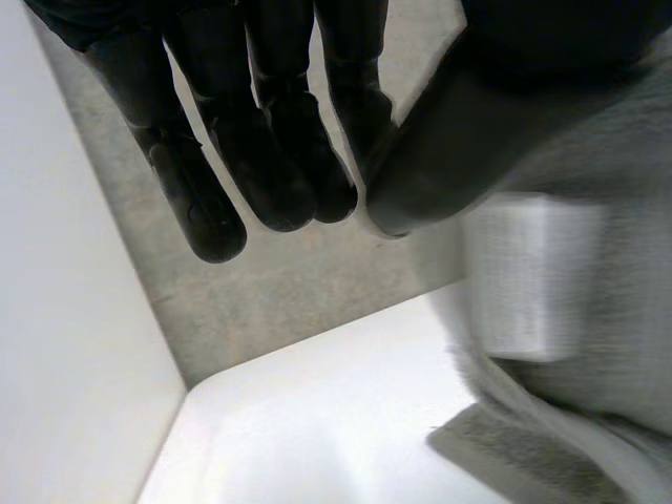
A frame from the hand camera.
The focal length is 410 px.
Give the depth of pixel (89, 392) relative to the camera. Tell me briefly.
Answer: Roughly 39.3 centimeters from the viewpoint.
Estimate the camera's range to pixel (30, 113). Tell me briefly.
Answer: Its depth is about 47.4 centimeters.
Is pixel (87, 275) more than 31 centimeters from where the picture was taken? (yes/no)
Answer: yes
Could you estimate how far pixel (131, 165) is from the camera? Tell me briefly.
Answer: Roughly 59.2 centimeters.
